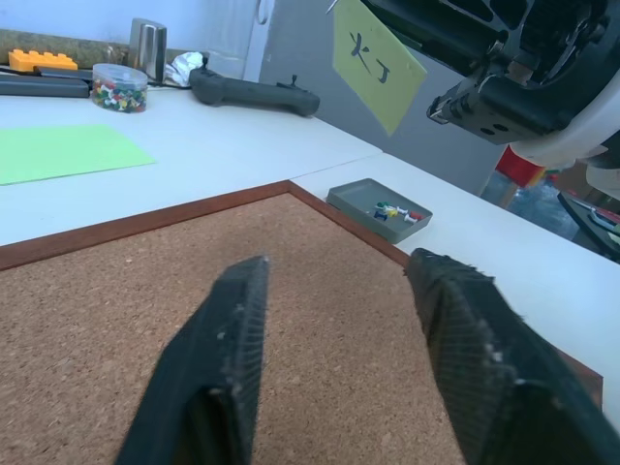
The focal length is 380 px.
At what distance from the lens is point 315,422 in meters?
0.175

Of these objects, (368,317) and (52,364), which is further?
(368,317)

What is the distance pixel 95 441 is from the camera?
14.2 centimetres

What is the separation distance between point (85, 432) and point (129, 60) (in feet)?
1.895

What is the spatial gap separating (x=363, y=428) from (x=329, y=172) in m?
0.354

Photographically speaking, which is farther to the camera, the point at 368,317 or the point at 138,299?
the point at 368,317

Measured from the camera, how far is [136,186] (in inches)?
12.62

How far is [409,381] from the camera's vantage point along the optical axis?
8.36 inches

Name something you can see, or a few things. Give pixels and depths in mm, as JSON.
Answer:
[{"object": "pushpins", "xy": [392, 211], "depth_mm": 415}]

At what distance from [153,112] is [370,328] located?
0.409 meters

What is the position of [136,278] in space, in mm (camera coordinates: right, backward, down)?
(-101, -218, 25)

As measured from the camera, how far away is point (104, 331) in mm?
183

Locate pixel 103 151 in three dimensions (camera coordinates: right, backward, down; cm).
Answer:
(-19.8, -35.9, -8.0)

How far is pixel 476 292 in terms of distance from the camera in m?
0.075

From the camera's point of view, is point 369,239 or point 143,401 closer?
point 143,401

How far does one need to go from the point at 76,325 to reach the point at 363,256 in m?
0.207

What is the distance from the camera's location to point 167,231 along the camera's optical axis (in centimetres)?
26.6

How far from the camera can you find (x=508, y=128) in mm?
150
